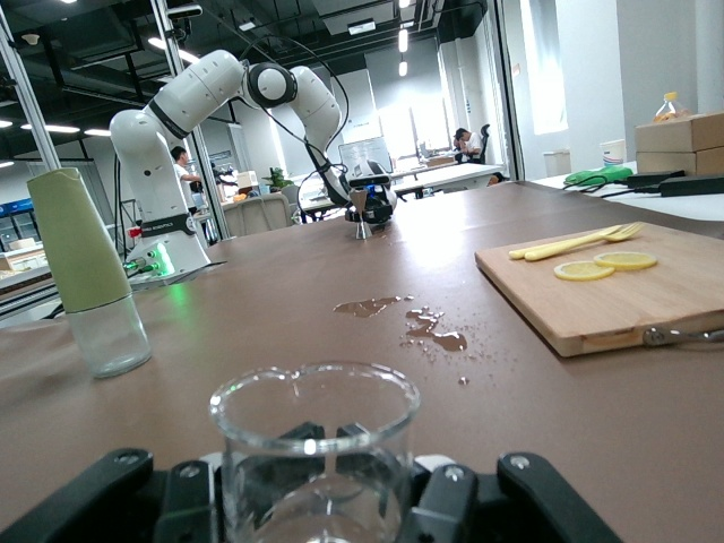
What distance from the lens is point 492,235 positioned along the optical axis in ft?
2.641

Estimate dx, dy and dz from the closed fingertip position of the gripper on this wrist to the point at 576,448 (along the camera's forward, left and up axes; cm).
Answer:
(7.3, -12.6, -3.6)

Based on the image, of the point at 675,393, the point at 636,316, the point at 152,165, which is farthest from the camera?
the point at 152,165

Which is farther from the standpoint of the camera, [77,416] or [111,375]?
[111,375]

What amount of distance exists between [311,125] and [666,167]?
860 millimetres

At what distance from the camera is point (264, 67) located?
1.038 meters

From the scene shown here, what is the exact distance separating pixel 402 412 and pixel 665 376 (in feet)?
0.787

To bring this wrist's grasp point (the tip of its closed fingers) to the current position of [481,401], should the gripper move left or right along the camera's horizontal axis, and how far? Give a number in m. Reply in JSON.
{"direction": "right", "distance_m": 0.091}

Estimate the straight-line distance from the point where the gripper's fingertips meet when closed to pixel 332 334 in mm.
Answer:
322

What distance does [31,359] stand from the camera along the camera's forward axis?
2.090 ft

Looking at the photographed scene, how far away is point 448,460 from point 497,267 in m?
0.442

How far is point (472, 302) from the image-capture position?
490 millimetres

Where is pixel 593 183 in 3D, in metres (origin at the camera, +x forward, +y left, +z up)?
(1.187, -0.623, 0.245)

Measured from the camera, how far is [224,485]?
10.9cm

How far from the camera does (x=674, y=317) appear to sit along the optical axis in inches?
12.65

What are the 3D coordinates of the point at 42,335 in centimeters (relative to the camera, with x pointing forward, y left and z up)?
(76.2, 56.6, -10.9)

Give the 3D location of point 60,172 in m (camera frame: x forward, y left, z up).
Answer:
(0.461, 0.324, 0.107)

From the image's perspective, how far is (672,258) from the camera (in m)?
0.444

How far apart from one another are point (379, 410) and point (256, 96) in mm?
1058

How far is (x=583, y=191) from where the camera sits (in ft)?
3.653

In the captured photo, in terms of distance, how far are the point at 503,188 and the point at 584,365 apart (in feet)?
4.089

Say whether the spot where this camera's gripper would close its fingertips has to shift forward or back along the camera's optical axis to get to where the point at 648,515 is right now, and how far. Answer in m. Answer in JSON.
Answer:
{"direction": "forward", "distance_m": 0.026}

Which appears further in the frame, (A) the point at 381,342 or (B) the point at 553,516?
(A) the point at 381,342

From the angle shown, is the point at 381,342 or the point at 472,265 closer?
the point at 381,342

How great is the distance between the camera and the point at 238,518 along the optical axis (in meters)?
0.088

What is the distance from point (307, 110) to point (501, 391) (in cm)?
97.5

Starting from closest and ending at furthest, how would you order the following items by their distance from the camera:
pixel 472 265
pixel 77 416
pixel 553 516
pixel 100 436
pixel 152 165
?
pixel 553 516
pixel 100 436
pixel 77 416
pixel 472 265
pixel 152 165
